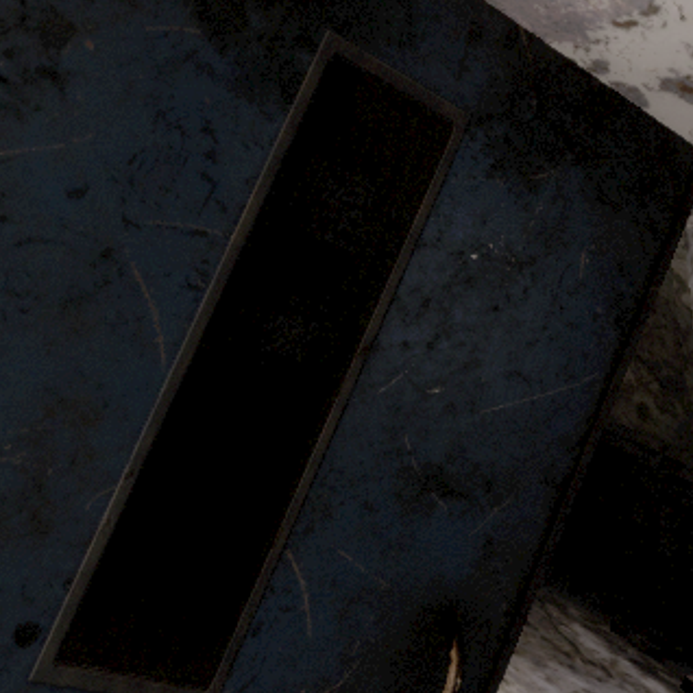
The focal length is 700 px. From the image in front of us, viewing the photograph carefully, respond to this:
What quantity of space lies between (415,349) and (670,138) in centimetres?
59

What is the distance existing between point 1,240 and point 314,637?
709 mm

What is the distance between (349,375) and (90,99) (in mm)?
506

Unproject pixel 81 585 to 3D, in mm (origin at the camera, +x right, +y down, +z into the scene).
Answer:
(-339, 300, 970)

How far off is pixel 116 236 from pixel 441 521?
2.13 feet

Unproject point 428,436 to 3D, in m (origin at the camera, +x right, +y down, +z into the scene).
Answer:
(0.13, 0.13, 1.09)

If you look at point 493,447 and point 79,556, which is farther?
point 493,447

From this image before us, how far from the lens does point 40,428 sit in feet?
2.99

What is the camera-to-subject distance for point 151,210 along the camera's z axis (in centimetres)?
90

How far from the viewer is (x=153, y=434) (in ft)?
3.15

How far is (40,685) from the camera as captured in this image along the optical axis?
3.21ft

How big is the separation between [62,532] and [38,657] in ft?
0.53

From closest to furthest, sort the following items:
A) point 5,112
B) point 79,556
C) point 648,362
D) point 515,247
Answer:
point 5,112 < point 79,556 < point 515,247 < point 648,362

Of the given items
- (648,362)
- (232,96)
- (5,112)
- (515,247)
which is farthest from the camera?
(648,362)

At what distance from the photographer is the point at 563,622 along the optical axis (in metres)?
6.06

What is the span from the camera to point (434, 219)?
103cm

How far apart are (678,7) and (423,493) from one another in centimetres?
229

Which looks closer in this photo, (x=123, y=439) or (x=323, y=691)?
(x=123, y=439)

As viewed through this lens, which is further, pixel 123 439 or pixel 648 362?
pixel 648 362

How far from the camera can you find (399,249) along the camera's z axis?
1.02 metres

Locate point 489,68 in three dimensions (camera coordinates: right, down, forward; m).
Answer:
(0.22, -0.43, 1.01)

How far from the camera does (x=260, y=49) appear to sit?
0.90m

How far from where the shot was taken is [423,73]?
98 centimetres
